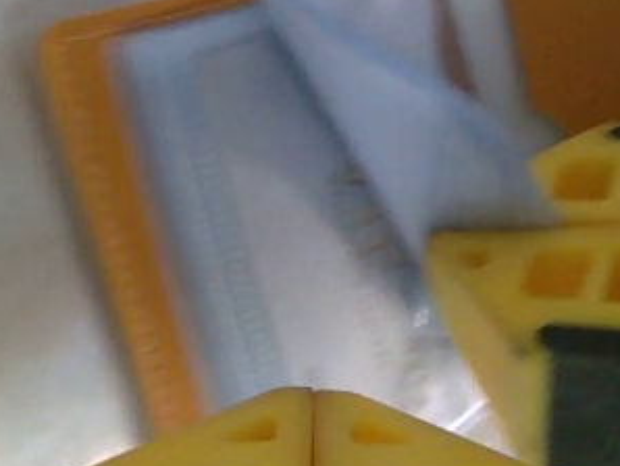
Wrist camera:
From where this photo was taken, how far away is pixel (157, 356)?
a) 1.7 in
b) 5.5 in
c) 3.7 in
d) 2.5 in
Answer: b
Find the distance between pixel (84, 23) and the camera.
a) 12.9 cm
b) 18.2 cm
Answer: a
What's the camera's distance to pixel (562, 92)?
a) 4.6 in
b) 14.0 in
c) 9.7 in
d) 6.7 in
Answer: d
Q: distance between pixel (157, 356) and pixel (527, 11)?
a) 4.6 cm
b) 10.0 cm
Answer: b
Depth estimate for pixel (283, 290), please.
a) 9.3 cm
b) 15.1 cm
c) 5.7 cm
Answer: b
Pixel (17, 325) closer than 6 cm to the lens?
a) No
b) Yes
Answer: a
